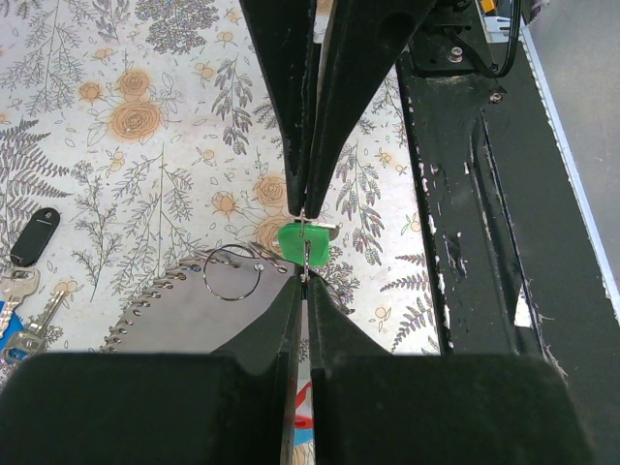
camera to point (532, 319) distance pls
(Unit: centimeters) ~26.0 cm
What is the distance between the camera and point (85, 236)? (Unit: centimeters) ~28.4 cm
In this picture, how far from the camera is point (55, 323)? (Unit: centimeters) ~26.1 cm
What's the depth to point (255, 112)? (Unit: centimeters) ~32.6 cm
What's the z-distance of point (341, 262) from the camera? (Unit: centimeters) ~27.8 cm
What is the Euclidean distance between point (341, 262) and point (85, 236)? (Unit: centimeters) ~19.5 cm
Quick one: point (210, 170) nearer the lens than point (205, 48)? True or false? true
